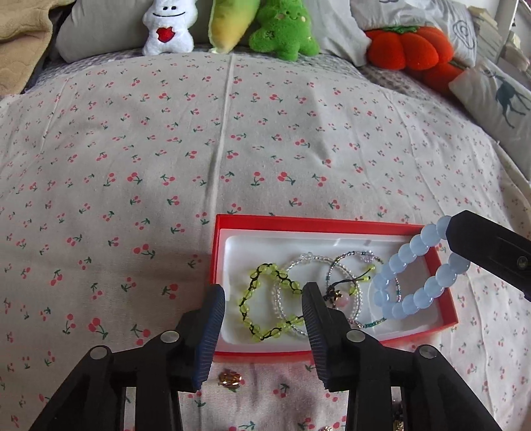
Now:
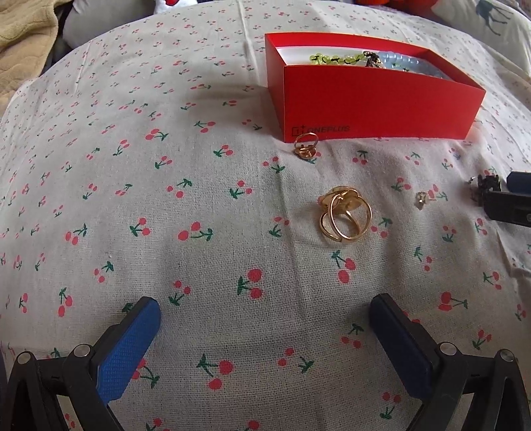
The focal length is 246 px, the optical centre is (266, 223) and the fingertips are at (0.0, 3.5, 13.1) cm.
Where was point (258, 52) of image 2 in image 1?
[223, 181]
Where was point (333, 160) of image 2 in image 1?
[254, 389]
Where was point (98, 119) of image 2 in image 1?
[48, 248]
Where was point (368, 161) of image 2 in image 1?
[287, 396]
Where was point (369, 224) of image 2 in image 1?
out of view
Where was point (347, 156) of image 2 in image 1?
[269, 387]
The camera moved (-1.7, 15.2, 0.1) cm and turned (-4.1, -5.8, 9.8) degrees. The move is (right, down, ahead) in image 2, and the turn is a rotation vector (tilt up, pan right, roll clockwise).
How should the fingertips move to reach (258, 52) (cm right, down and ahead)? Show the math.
Match in image 1: (223, 181)
Lens distortion: too large to triangulate
Depth: about 24.1 cm
Right of the camera: about -0.9 cm
Down from the camera: about -20.4 cm
From the fingertips = (right, down, depth) - fingertips = (-0.9, -20.4, 24.1) - (0.0, 3.5, 13.1) = (-0.9, -23.9, 11.0) cm
Between the fingers? no
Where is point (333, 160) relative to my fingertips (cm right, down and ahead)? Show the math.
Match in image 1: (254, 389)
Lens distortion: too large to triangulate
Depth: about 15.4 cm
Right of the camera: about 4.4 cm
Down from the camera: about -4.1 cm
From the fingertips = (right, down, depth) - fingertips = (4.4, -4.1, 15.4) - (0.0, 3.5, 13.1) = (4.4, -7.6, 2.3) cm
Between the fingers? no
